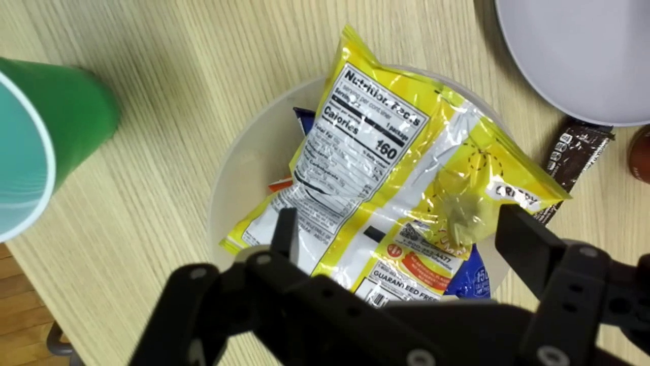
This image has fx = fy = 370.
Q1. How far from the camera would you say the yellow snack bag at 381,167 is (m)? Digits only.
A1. 0.181

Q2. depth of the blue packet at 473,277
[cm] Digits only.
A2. 23.8

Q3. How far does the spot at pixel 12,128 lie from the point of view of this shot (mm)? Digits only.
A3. 235

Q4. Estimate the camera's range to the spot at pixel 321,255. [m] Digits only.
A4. 0.201

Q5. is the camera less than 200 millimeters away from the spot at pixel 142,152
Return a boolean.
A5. false

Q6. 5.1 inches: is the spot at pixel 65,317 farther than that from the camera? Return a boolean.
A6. true

